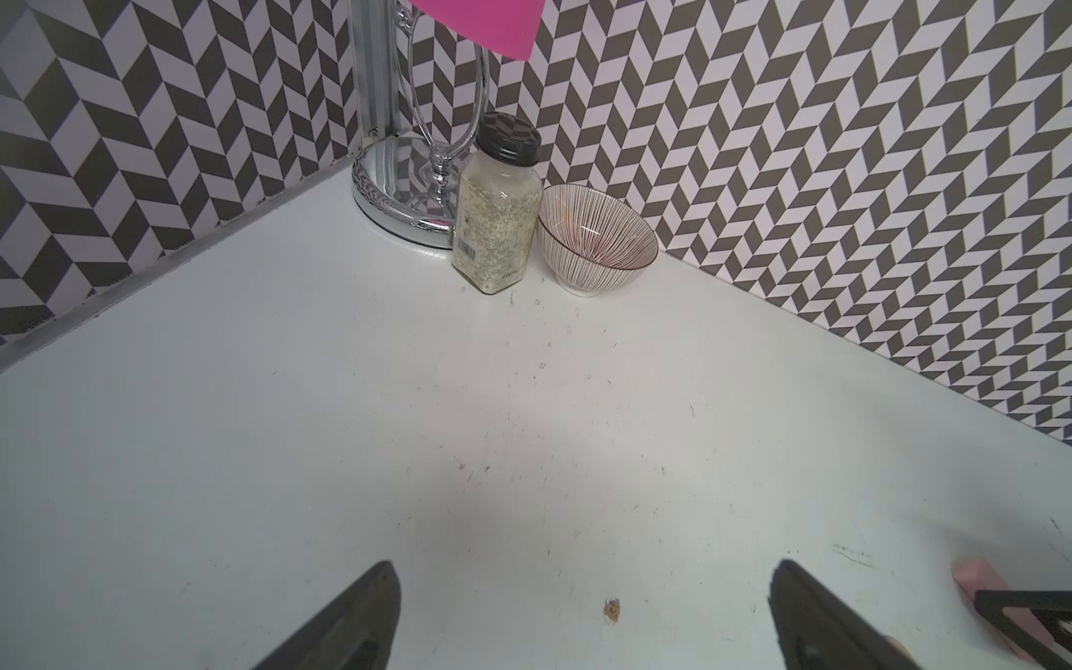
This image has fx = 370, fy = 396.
**Locate the spice jar in 3D relative to the camera. Output x, y, z in inches, where the axes are x right, y down, z forward.**
(-2.0, -4.5, 10.2)

